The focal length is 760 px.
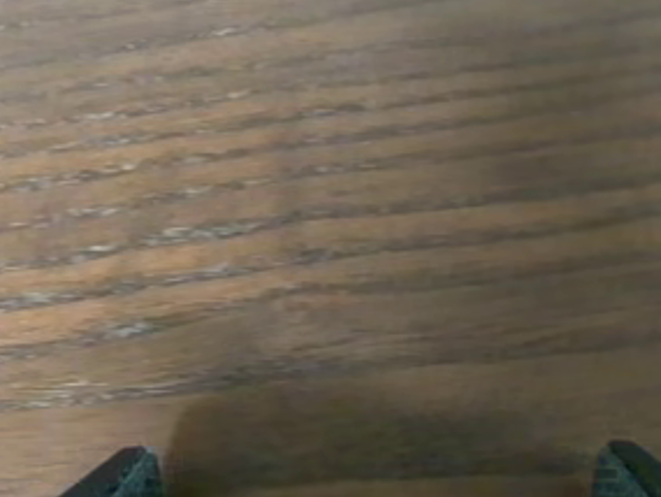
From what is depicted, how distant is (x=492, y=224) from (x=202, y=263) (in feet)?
0.148

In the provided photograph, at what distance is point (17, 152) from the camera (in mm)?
129

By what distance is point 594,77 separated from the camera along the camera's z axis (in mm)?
124

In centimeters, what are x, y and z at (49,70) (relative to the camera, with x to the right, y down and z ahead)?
(-4.9, -3.1, 13.4)

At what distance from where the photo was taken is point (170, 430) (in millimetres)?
107

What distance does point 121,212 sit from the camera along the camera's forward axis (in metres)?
0.122

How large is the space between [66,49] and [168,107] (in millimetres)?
23

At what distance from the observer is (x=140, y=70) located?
0.133 metres

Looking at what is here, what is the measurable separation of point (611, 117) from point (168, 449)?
8.6cm

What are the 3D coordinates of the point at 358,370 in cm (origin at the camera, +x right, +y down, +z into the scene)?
(0.4, 1.7, 10.8)

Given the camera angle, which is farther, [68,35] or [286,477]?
[68,35]

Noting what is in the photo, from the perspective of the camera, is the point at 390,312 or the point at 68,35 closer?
the point at 390,312

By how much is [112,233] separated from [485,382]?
62mm

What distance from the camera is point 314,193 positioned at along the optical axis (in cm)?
12.0

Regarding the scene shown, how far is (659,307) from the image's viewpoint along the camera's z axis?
0.353ft

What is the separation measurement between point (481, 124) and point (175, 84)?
0.174 ft

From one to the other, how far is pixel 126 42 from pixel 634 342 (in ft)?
0.324

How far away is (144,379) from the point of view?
11.0 centimetres

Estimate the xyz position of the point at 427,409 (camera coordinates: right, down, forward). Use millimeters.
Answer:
(14, 22, 105)

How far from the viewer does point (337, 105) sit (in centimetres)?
12.6
